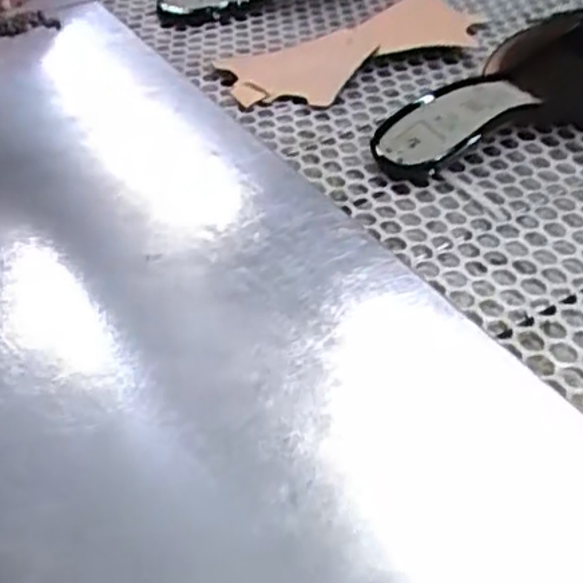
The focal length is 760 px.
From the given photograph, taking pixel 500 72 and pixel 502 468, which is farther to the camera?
pixel 500 72

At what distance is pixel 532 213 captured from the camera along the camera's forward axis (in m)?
0.437

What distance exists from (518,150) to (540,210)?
0.062 metres

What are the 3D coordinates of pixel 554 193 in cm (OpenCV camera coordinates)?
(15.4, -5.7, 44.9)

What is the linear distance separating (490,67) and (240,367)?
0.980 feet

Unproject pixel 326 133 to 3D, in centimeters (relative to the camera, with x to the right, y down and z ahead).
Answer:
(2.4, -10.6, 51.0)

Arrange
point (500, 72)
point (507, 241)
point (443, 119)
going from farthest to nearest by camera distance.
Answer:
point (500, 72) → point (443, 119) → point (507, 241)

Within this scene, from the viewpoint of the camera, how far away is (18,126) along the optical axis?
495 mm

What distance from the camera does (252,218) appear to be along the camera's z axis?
415 mm

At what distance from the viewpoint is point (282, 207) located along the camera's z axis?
42.2cm

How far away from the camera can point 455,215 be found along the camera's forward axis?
0.440 meters

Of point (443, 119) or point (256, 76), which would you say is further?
point (256, 76)

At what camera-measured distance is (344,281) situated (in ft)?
1.202

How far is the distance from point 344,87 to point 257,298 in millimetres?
239

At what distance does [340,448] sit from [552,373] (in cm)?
11.6

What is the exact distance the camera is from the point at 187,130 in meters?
0.488

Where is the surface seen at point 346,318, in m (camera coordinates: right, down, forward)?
(0.025, 0.013, 0.348)

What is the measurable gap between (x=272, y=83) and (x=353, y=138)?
88 mm

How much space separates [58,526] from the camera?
280 millimetres

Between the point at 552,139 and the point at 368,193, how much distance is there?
0.128 meters

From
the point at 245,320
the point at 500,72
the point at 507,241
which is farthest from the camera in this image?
the point at 500,72

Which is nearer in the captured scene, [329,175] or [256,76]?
[329,175]

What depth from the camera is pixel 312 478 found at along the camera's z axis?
11.44 inches
